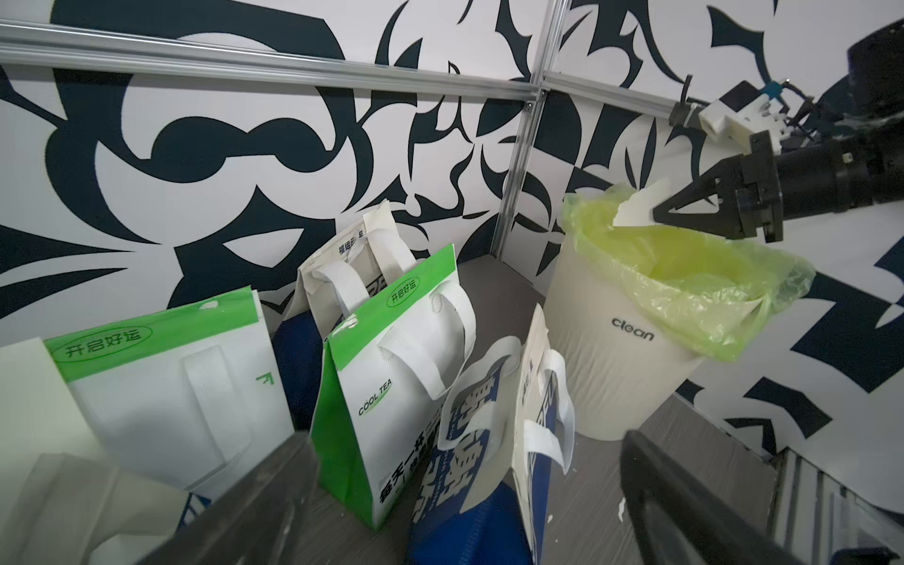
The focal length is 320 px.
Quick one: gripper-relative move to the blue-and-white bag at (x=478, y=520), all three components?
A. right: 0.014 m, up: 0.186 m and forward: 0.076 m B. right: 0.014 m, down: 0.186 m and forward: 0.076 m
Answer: B
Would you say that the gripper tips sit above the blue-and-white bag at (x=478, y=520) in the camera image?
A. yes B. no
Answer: A
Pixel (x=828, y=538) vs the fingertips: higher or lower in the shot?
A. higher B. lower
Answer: B
